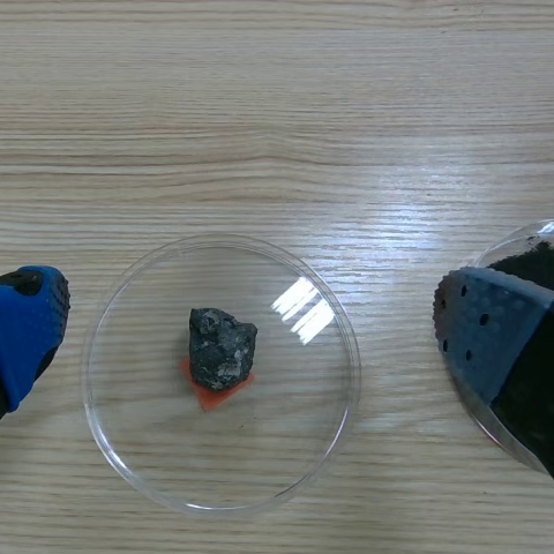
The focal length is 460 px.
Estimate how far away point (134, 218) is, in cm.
18.2
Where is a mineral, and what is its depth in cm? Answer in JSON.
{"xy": [222, 350], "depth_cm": 14.5}
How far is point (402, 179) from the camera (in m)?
0.185
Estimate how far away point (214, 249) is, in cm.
17.7
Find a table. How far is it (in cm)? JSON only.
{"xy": [208, 115], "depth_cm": 19.5}
